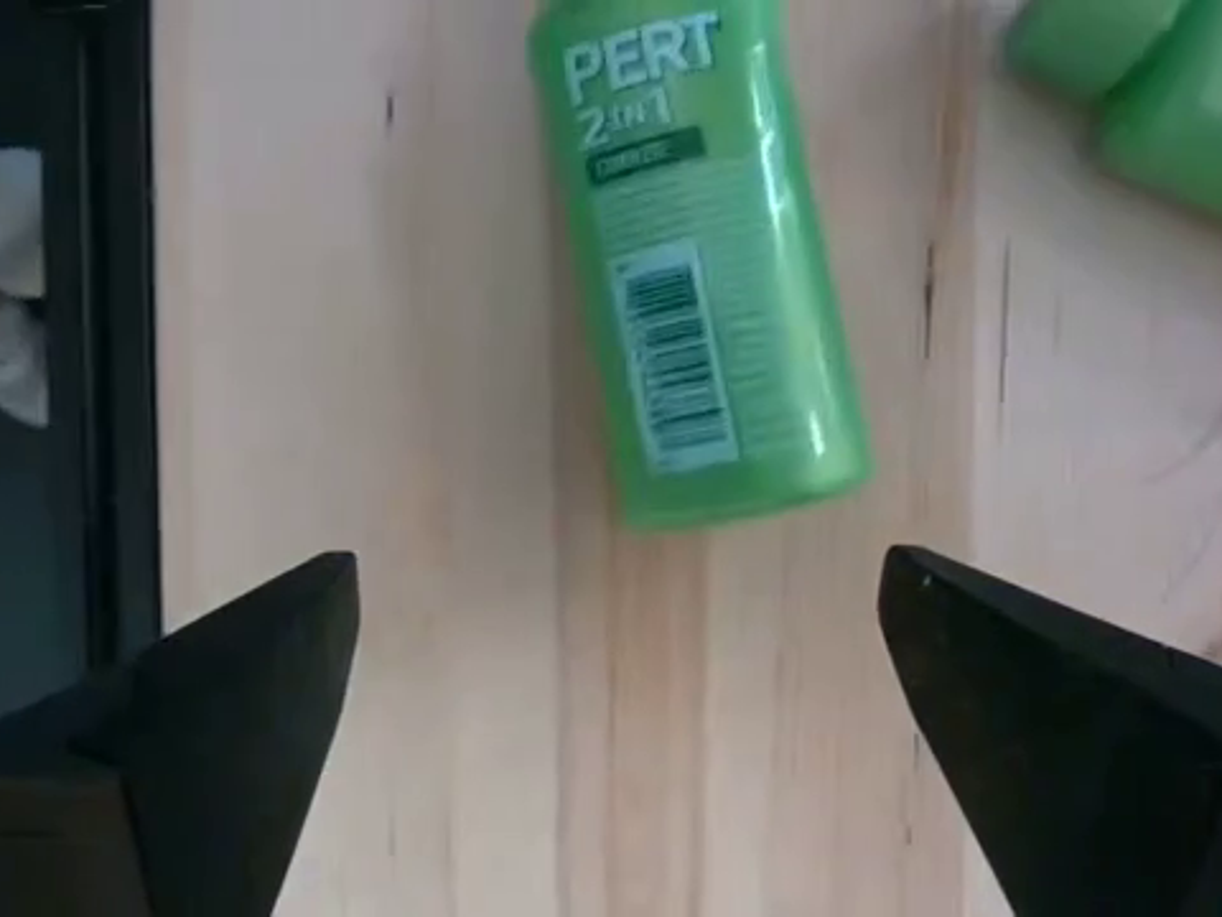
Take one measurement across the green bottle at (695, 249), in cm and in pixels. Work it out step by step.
Actual span ≈ 3.4 cm
Edge pixels: (579, 273), (819, 224)
Span in pixels = √((819 − 579)² + (273 − 224)²) = 245 px
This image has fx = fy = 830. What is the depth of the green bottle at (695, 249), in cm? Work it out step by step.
Depth = focal length × actual span / span in pixels = 830 × 3.4 / 245 = 11.5 cm
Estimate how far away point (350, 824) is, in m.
0.147
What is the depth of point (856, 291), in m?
0.137
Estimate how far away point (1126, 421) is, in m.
0.135
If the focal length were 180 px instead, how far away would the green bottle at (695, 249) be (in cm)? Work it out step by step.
Depth = focal length × actual span / span in pixels = 180 × 3.4 / 245 = 2.5 cm
